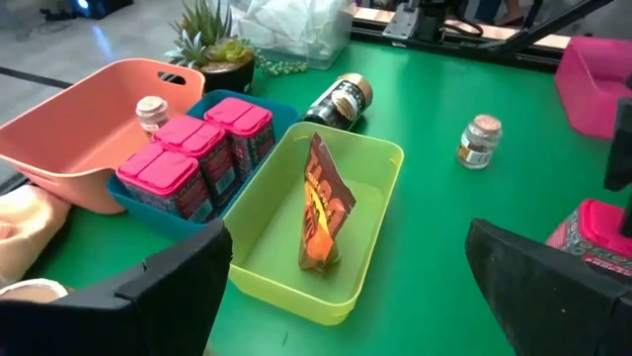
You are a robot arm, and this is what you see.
Which sideways direction is away from the cork-topped jar for the gripper, left or right? -> Left
Hey, in this wrist-cam shot, is the brown packet down or up from the cork-topped jar? -> Down
Looking at this image, if the gripper moves 20 cm forward, will the fingertips travel beyond the brown packet? -> Yes
Assess: does a 60 cm forward motion of the gripper take the fingertips past the cork-topped jar? -> Yes
